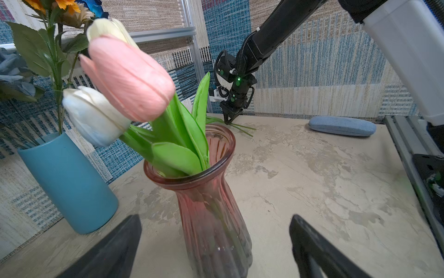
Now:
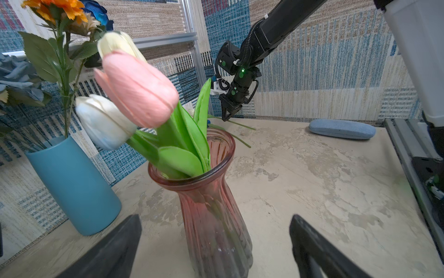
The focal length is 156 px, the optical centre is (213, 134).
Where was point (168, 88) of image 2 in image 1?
[163, 78]
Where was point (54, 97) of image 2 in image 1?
[47, 92]
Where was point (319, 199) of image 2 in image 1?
[319, 196]
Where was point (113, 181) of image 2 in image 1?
[110, 179]
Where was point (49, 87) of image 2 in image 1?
[42, 82]
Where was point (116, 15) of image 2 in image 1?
[112, 8]
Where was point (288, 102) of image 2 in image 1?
[288, 99]
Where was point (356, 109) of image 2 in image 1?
[356, 106]
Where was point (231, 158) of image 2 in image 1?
[231, 156]
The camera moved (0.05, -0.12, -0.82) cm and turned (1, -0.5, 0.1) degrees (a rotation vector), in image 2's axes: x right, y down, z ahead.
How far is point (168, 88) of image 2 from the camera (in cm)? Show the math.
Match in image 1: (163, 78)
Lens distortion: small
Without the rotation = (163, 78) rotated by (-1, 0.5, -0.1) degrees = (165, 81)
Parallax in y = 81 - 88 = -7 px, too small to triangulate
Estimated depth ~ 9.3 cm
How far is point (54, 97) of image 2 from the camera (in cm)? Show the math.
Match in image 1: (47, 92)
Lens distortion: small
Without the rotation = (47, 92) rotated by (-1, 0.5, -0.1) degrees = (51, 96)
Parallax in x = 51 - 54 = -3 px, too small to triangulate
Estimated depth ~ 42.7 cm
